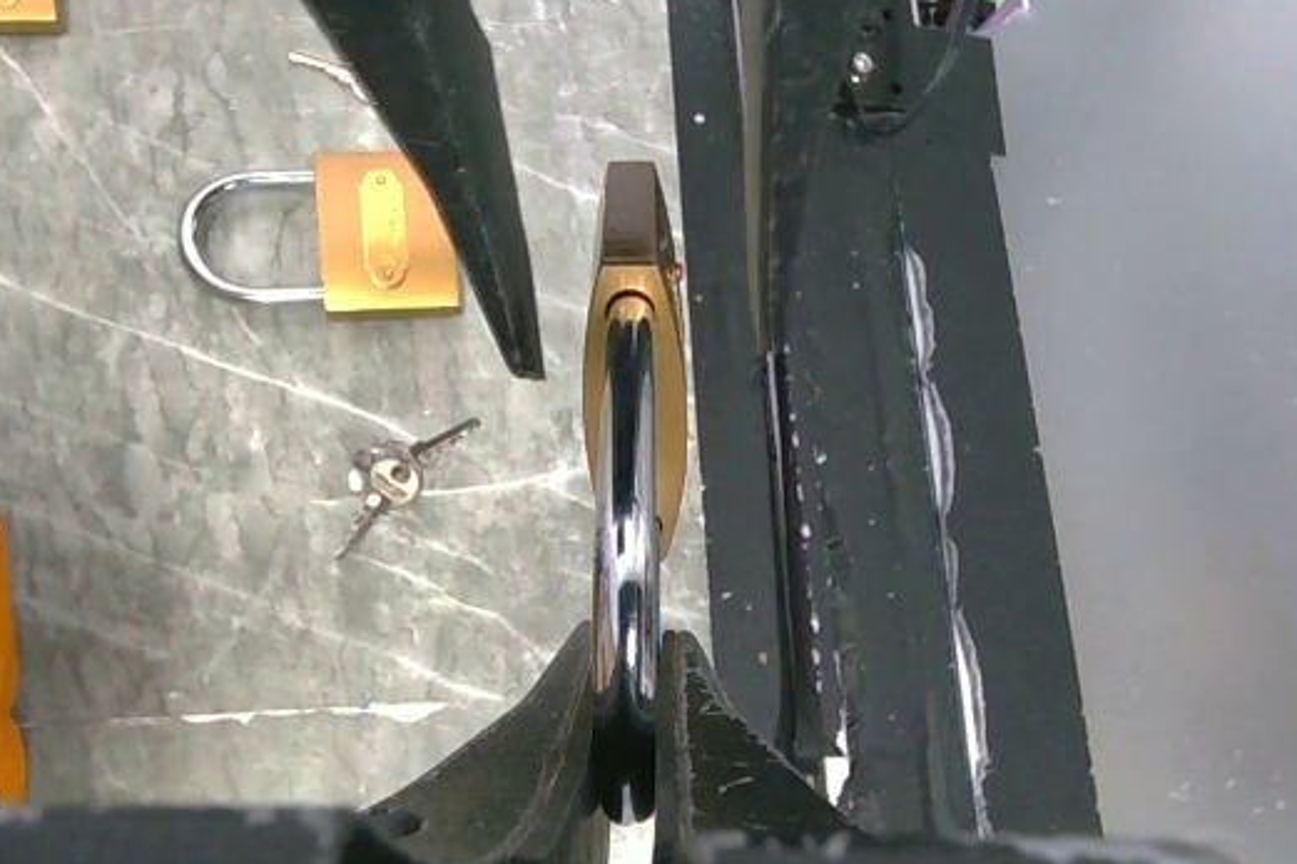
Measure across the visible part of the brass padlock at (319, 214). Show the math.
Real size ≈ 5.5 cm
Edge pixels: (319, 155), (319, 300)
Apparent size = 300 - 155 = 145 px
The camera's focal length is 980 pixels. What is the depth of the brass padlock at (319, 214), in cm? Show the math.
Distance from the camera = focal length × real size / apparent size = 980 × 5.5 / 145 = 37.2 cm
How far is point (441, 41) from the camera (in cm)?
14.0
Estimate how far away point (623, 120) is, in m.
0.424
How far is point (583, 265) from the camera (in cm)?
40.4
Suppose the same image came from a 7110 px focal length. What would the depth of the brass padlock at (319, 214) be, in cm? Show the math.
Distance from the camera = focal length × real size / apparent size = 7110 × 5.5 / 145 = 269.7 cm
